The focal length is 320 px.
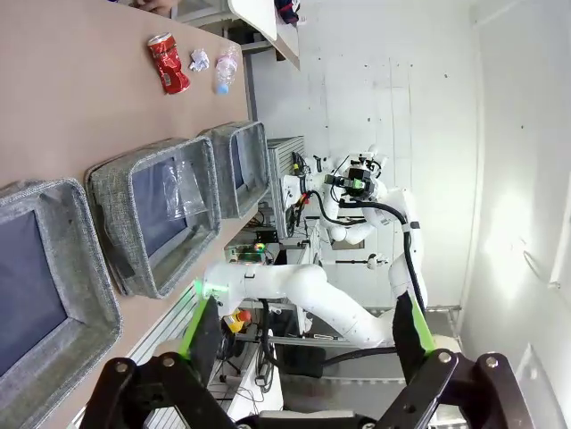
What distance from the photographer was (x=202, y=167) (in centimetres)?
66.4

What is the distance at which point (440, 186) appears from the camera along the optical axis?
3.495 meters

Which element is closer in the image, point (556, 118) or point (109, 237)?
point (109, 237)

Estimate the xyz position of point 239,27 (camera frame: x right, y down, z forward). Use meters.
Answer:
(-0.478, -1.891, 2.772)

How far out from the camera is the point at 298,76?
3.464m

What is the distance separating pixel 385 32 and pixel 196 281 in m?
3.393

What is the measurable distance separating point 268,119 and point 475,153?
8.104 ft

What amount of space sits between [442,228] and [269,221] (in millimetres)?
2433

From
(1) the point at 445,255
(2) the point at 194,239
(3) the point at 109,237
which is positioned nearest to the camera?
(3) the point at 109,237

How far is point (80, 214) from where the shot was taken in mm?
334

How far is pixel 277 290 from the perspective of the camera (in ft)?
3.244

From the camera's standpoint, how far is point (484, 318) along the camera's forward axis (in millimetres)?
2955

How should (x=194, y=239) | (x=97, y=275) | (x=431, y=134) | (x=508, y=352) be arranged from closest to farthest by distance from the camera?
(x=97, y=275)
(x=194, y=239)
(x=508, y=352)
(x=431, y=134)

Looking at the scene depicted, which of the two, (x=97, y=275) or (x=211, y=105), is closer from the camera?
(x=97, y=275)

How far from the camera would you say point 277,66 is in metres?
3.481

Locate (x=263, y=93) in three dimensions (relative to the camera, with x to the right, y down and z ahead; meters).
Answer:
(-0.290, -1.496, 3.627)

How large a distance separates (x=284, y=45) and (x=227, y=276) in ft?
6.333

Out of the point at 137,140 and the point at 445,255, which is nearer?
the point at 137,140

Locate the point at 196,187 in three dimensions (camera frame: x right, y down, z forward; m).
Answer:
(-0.200, -0.072, 0.686)

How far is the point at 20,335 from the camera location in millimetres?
278

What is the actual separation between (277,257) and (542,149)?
7.943ft

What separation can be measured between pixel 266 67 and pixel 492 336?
3.868 meters

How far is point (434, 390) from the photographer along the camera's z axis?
0.080 m
